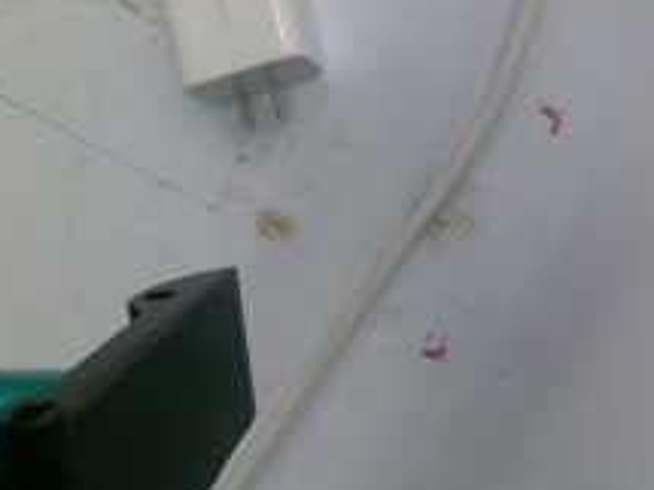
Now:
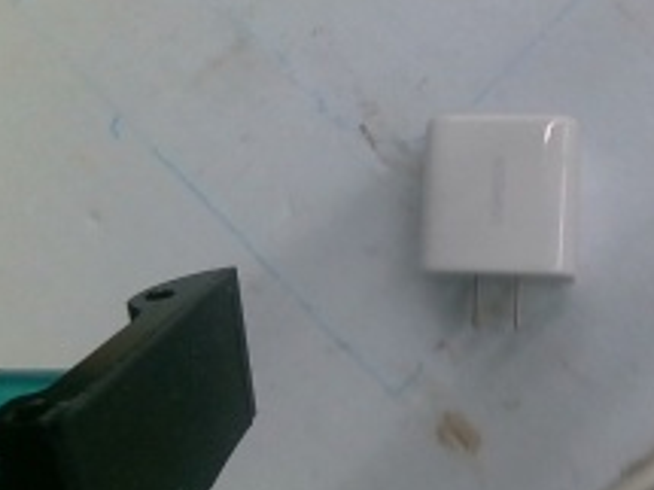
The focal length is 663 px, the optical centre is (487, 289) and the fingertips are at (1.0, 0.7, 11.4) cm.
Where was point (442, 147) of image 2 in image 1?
out of view
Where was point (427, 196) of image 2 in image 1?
[172, 30]
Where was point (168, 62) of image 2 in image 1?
out of view
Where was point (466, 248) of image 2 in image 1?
[211, 60]
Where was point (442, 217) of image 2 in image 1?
[185, 41]
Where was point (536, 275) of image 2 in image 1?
[276, 66]
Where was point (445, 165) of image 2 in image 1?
out of view
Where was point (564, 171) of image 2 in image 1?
out of view
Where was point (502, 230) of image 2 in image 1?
[234, 36]
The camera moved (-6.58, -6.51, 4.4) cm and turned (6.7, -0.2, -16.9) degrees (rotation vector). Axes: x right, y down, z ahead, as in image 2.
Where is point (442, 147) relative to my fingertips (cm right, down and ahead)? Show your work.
Match in image 1: out of view, so can't triangulate
Depth ~ 20.0 cm
Right of the camera = (x - centre x) * depth / focal length = (442 - 487) * 20.0 / 663 = -1.4 cm
Down from the camera = (y - centre y) * depth / focal length = (147 - 289) * 20.0 / 663 = -4.3 cm
Offset = (right, down, depth) - fingertips = (-1.4, -4.3, 20.0) - (1.0, 0.7, 11.4) = (-2.4, -5.0, 8.6) cm
Between the fingers? no
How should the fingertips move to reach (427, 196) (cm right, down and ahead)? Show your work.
Match in image 1: (172, 30)
Lens distortion: small
Without the rotation = (172, 30) rotated by (-6.7, 0.2, 16.9) degrees = (262, 40)
Disparity in x = 262 - 427 = -165 px
Pixels from centre = 262 - 487 = -225 px
Depth = (focal length * move right - pixels from centre * move ahead) / disparity = (663 * (-6.58) - (-225) * 4.4) / (-165) = (-4362.54 - (-990)) / (-165) = -3372.54 / (-165) = 20.4 cm
Right of the camera = (x - centre x) * depth / focal length = (427 - 487) * 20.4 / 663 = -1.8 cm
Down from the camera = (y - centre y) * depth / focal length = (196 - 289) * 20.4 / 663 = -2.9 cm
Offset = (right, down, depth) - fingertips = (-1.8, -2.9, 20.4) - (1.0, 0.7, 11.4) = (-2.8, -3.6, 9.0) cm
Between the fingers? no
